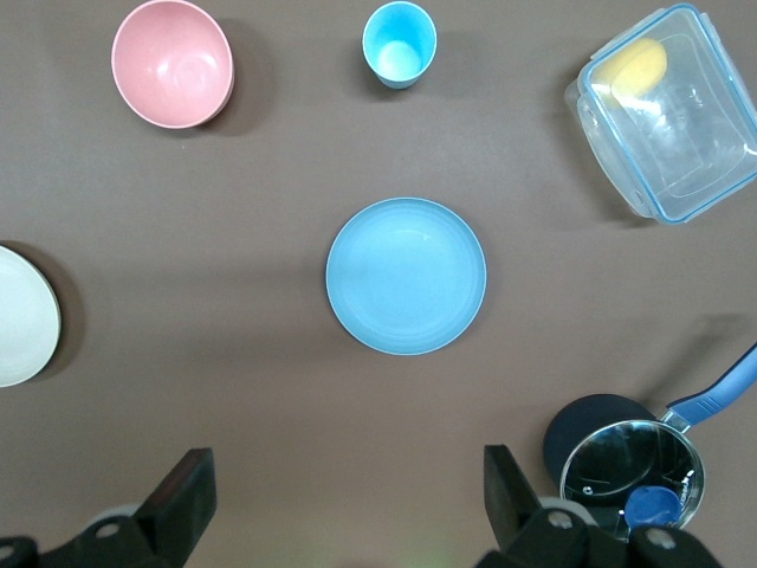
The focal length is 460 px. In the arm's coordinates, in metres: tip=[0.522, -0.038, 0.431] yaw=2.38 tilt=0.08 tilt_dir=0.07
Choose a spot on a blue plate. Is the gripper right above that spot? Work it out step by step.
Blue plate: pixel (406, 269)
Spot straight below the gripper: (387, 274)
Error right in the image ≈ 0.024 m
Error up in the image ≈ 0.006 m
Image right, in the arm's axes = (cos(yaw), sin(yaw)) = (cos(2.38), sin(2.38)) = (-0.724, 0.690)
Image up, in the arm's axes = (-sin(yaw), cos(yaw)) = (-0.690, -0.724)
Move = error right · image right + error up · image up = 0.024 · (-0.724, 0.690) + 0.006 · (-0.690, -0.724) = (-0.022, 0.012) m
New position = tip + move = (0.522, -0.038) + (-0.022, 0.012) = (0.500, -0.026) m
Distance to move = √((-0.022)² + 0.012²) = 0.025 m
Lined up (within 0.02 m)? 0.025 ≥ 0.02, so no
